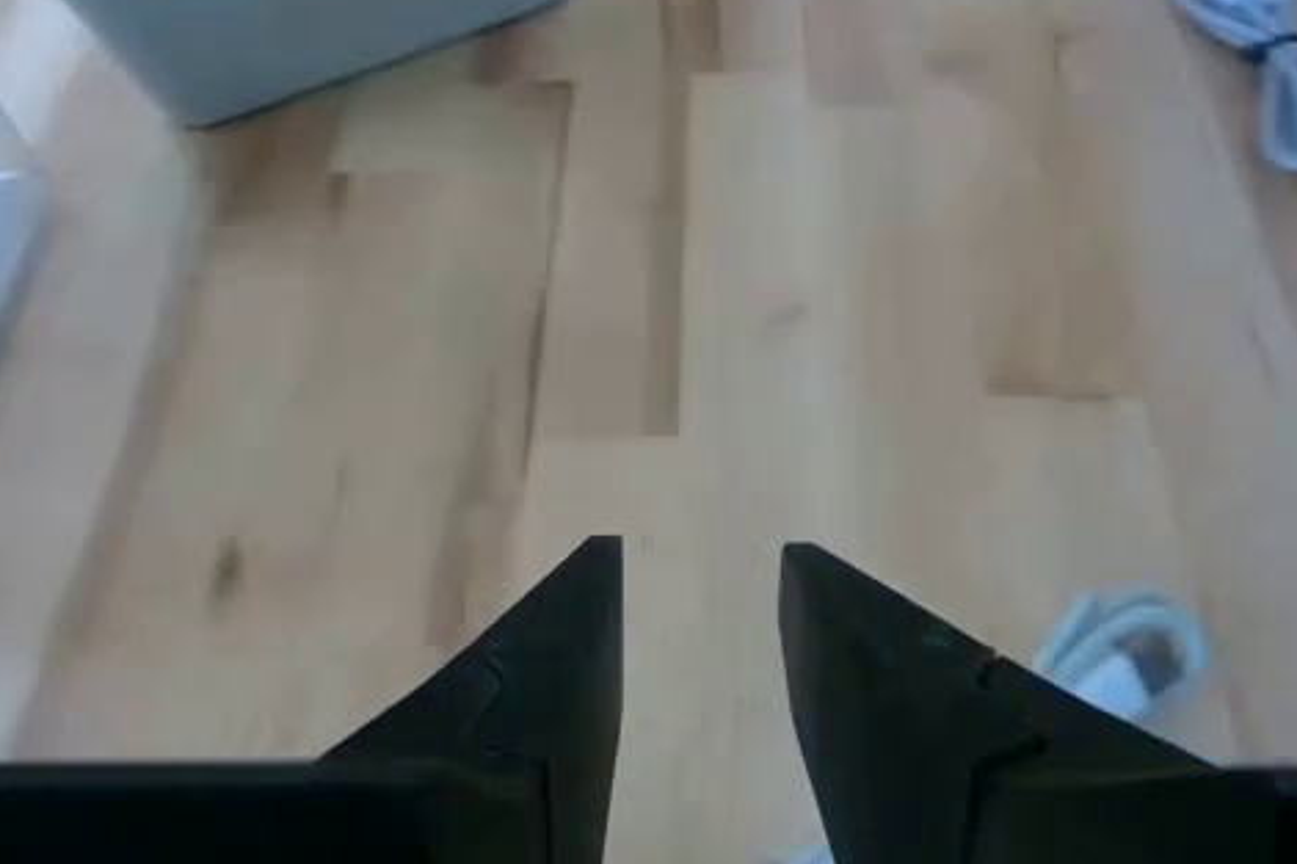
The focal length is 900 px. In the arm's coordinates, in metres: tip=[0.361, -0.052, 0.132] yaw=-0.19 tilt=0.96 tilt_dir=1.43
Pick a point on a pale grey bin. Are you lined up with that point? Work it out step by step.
Pale grey bin: at (230, 40)
Going straight down, the gripper lands at: (704, 801)
Error right in the picture ≈ -0.156 m
Error up in the picture ≈ 0.251 m
Picture right, in the arm's axes = (cos(yaw), sin(yaw)) = (cos(-0.19), sin(-0.19)) = (0.982, -0.189)
Picture up, in the arm's axes = (-sin(yaw), cos(yaw)) = (0.189, 0.982)
Move = error right × picture right + error up × picture up = -0.156 × (0.982, -0.189) + 0.251 × (0.189, 0.982) = (-0.106, 0.276) m
Target = tip + move = (0.361, -0.052) + (-0.106, 0.276) = (0.255, 0.224) m
Length of the move = √((-0.106)² + 0.276²) = 0.296 m
Lined up (within 0.02 m)? 0.296 ≥ 0.02, so no
